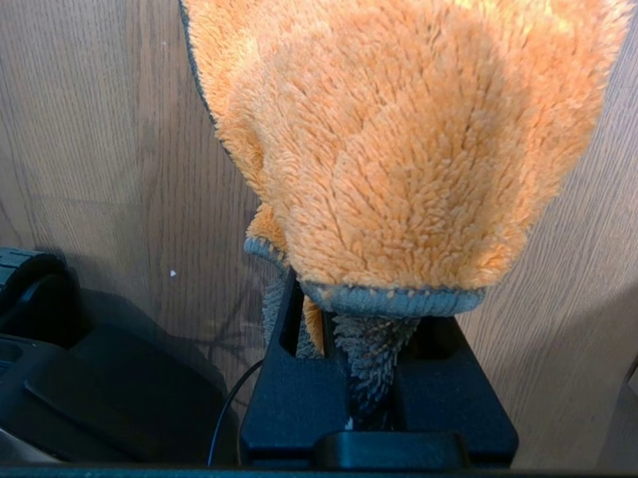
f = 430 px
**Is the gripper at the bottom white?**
No, it's black.

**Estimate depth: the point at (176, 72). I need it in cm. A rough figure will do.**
40

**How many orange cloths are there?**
There is one orange cloth.

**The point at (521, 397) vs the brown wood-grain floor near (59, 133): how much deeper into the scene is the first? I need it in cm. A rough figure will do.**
10

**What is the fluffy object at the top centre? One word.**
Cloth

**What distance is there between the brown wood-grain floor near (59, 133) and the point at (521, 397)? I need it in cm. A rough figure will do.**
61

